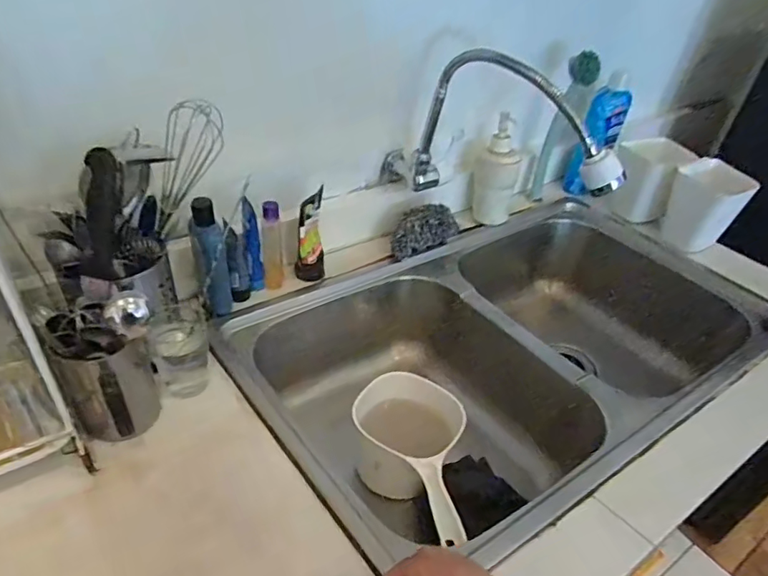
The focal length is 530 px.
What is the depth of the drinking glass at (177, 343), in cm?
61.7
